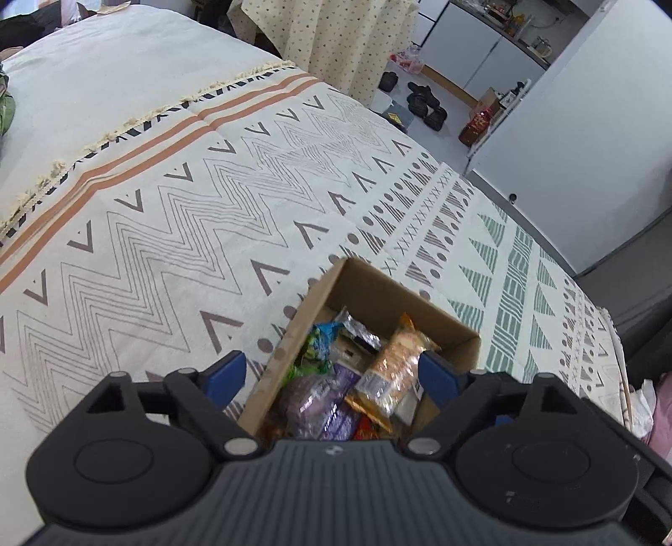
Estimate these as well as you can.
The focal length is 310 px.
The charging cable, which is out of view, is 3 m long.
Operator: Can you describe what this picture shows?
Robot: A black gripper with blue pads is held over an open cardboard box of wrapped snacks on a patterned cream cloth, with shoes and white cabinets in the background.
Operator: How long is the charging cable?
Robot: 3 m
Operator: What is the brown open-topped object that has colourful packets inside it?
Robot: A cardboard box
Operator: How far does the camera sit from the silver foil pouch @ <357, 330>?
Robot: 30.7 cm.
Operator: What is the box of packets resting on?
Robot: It is on a cream cloth with zigzag and triangle patterns.
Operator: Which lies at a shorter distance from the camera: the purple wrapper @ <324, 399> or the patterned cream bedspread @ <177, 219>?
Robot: The purple wrapper.
